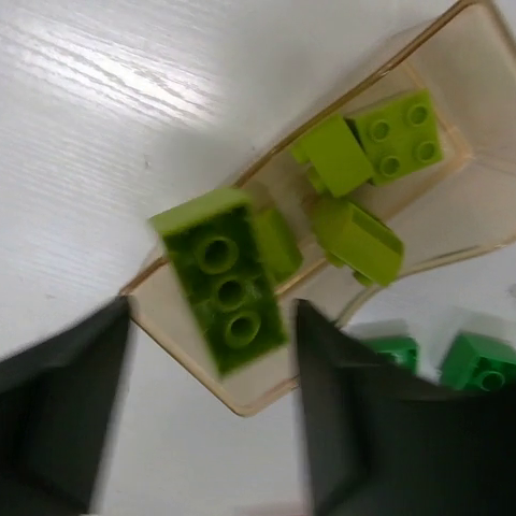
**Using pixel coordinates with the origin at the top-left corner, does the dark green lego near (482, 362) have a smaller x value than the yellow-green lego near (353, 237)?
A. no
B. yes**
A

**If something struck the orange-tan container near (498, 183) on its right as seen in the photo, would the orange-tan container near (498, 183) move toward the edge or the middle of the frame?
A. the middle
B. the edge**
A

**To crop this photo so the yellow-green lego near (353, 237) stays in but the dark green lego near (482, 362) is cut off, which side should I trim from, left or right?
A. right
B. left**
A

